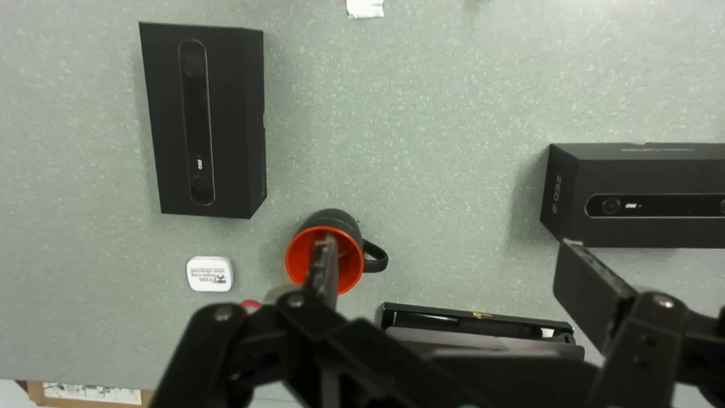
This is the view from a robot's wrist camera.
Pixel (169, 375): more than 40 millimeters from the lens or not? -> Yes.
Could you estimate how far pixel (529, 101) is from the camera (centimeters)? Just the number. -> 47.3
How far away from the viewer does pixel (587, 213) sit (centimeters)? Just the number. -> 43.9
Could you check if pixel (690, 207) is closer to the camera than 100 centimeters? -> Yes.
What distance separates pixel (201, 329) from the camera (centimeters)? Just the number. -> 10.2
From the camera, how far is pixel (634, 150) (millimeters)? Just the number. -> 453
